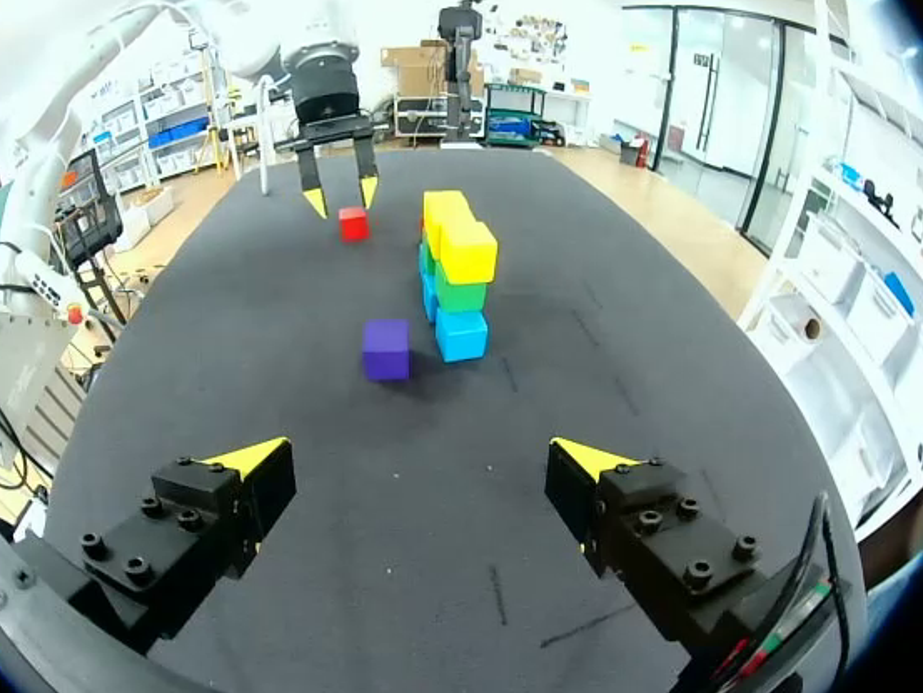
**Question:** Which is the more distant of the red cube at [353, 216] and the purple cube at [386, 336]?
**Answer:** The red cube.

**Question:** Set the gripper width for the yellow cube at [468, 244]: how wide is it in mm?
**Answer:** 35 mm.

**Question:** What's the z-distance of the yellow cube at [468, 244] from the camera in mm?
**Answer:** 213 mm.

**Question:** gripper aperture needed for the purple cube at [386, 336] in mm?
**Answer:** 30 mm.

